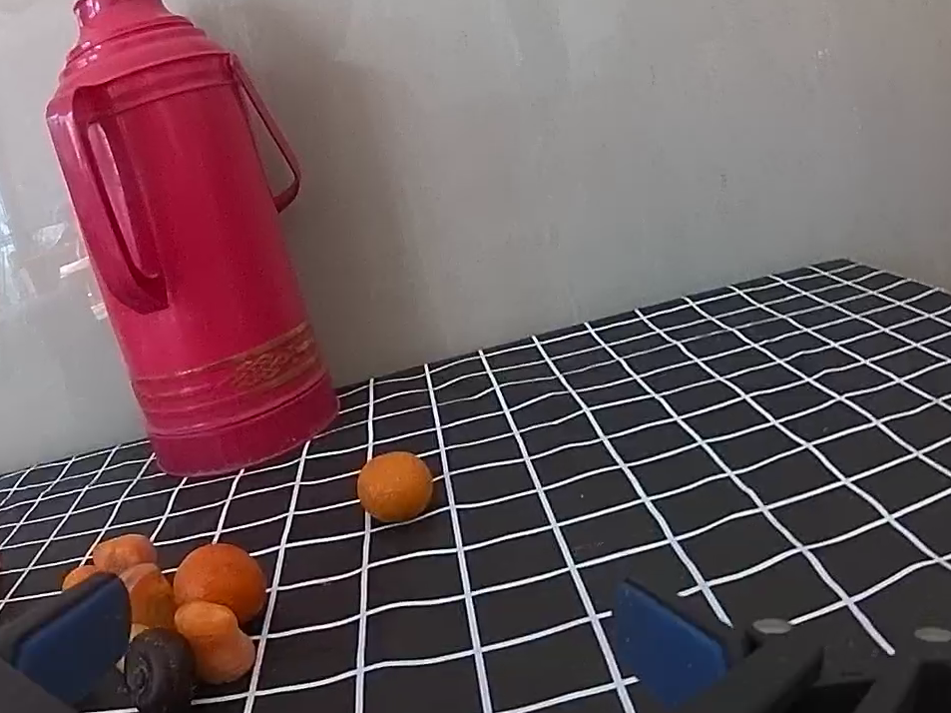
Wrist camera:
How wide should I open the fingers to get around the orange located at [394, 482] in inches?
Around 1.5 in
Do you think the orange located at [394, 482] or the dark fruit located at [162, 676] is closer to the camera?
The dark fruit
